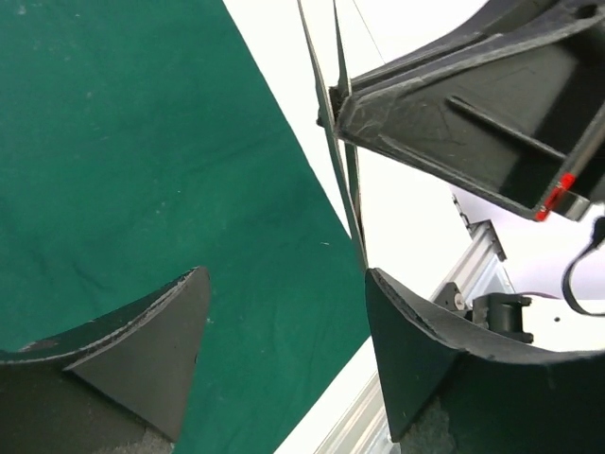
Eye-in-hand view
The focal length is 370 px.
For the surface at x=264, y=123 versus the surface at x=158, y=208, the deeper object is the surface at x=264, y=123.
For the surface at x=530, y=45 versus the surface at x=573, y=278, the deeper object is the surface at x=573, y=278.
For the surface at x=185, y=285 versus the surface at x=247, y=18, the deeper object is the surface at x=247, y=18.
The direct distance between the surface at x=530, y=45 and the surface at x=573, y=278 works out to 75 cm.
